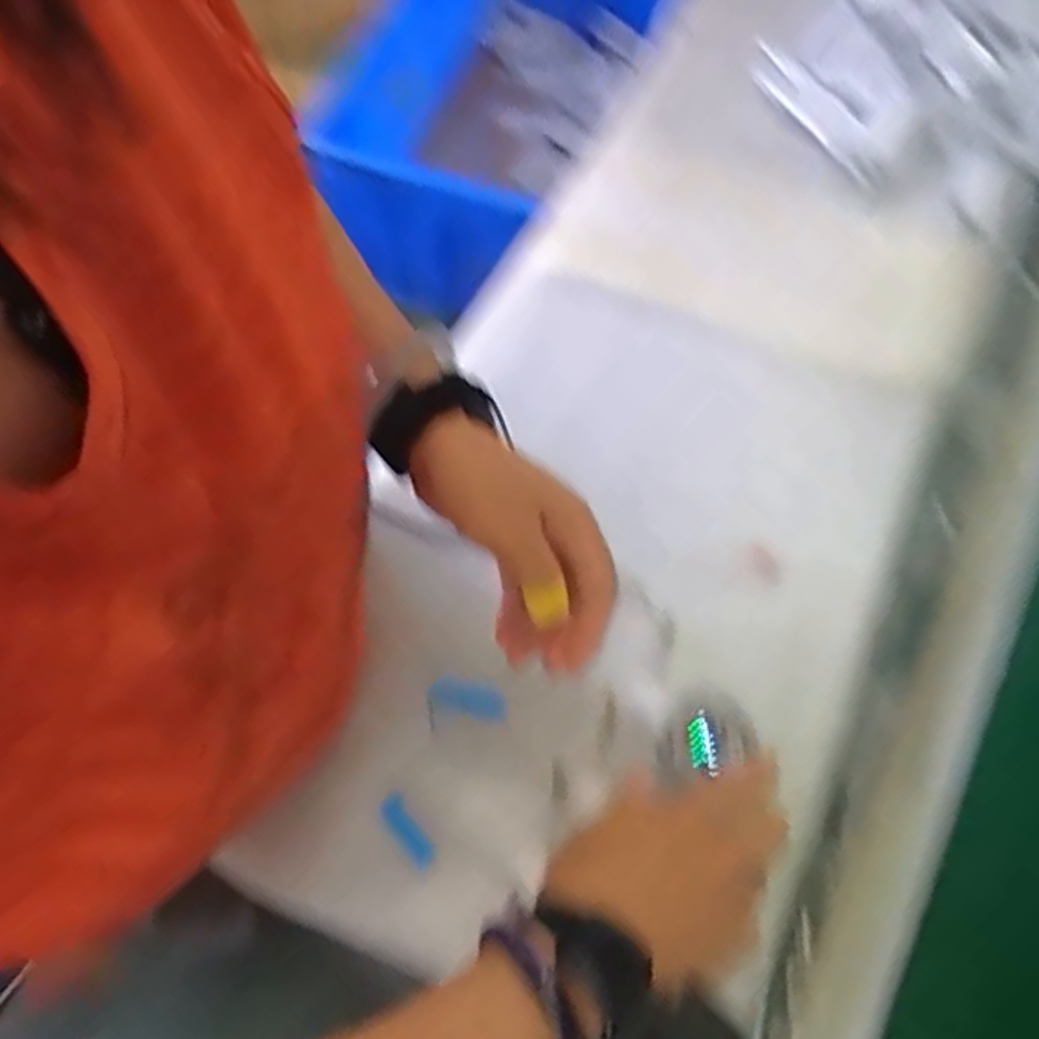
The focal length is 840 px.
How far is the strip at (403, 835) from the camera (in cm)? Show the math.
Opposite edges: (384, 797), (429, 866)
True size ≈ 5.1 cm
Size in pixels = sqrt((429 - 384)^2 + (866 - 797)^2) = 82 px
Distance from the camera = focal length * true size / size in pixels = 840 * 5.1 / 82 = 52.2 cm
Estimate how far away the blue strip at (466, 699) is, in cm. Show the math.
Opposite edges: (425, 694), (506, 703)
True size ≈ 5.3 cm
Size in pixels = sqrt((506 - 425)^2 + (703 - 694)^2) = 81 px
Distance from the camera = focal length * true size / size in pixels = 840 * 5.3 / 81 = 55.0 cm
